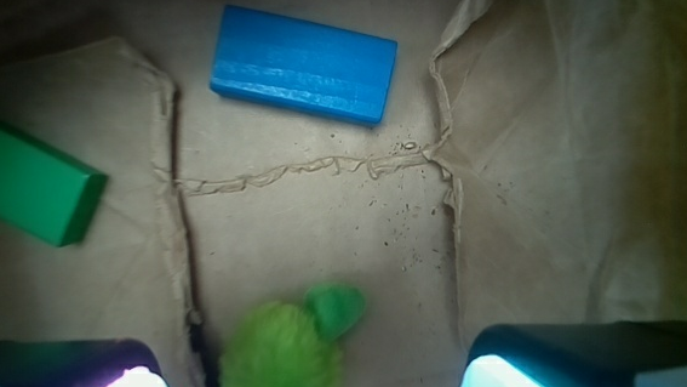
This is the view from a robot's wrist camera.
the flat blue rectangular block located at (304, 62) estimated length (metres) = 0.062
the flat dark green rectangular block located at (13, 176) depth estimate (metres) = 0.140
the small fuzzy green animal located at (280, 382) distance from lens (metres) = 0.126
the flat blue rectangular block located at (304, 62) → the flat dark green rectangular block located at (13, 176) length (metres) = 0.113
